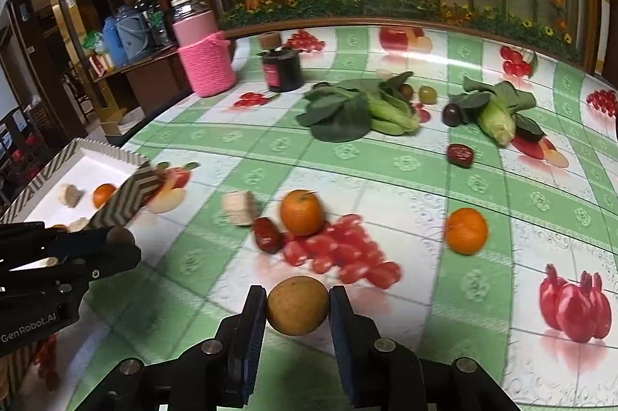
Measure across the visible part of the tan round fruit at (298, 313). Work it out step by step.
True span ≈ 2.6 cm
Edge pixels: (296, 275), (300, 336)
Apparent span = √((300 − 296)² + (336 − 275)²) = 61 px
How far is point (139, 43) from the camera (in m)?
1.104
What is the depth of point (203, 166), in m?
0.277
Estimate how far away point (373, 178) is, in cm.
22.3
